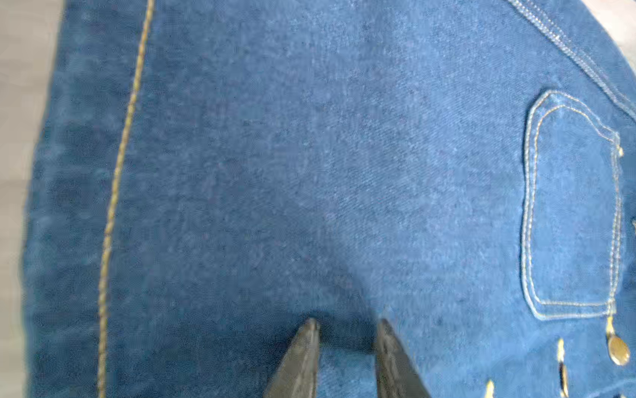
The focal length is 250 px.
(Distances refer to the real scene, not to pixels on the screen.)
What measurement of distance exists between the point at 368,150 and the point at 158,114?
0.233ft

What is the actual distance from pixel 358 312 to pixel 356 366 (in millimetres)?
19

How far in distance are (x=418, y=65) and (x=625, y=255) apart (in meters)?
0.23

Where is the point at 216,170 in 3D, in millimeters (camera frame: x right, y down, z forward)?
(-32, -9, 85)

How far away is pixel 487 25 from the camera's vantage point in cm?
12.0

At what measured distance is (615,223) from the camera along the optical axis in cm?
16.7

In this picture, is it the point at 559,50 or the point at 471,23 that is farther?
the point at 559,50

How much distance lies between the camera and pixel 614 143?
0.544ft

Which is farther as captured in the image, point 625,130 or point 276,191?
point 625,130

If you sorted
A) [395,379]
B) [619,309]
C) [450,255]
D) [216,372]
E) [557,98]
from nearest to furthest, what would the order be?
[395,379] → [216,372] → [450,255] → [557,98] → [619,309]

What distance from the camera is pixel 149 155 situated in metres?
0.08

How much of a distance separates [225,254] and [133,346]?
0.03 metres

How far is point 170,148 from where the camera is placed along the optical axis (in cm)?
8.1

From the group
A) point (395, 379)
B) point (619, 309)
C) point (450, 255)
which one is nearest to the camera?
point (395, 379)

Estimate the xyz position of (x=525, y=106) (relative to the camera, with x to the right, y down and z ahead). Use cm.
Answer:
(11.8, -4.9, 13.1)

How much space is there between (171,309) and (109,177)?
0.130 feet

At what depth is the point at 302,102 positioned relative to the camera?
94 mm

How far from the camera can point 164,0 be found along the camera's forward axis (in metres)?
0.08

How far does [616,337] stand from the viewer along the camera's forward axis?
16.5 centimetres

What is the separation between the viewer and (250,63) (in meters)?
0.09

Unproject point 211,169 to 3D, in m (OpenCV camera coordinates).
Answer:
(-0.033, -0.009, 0.085)

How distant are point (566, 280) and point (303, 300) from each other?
16.8 cm
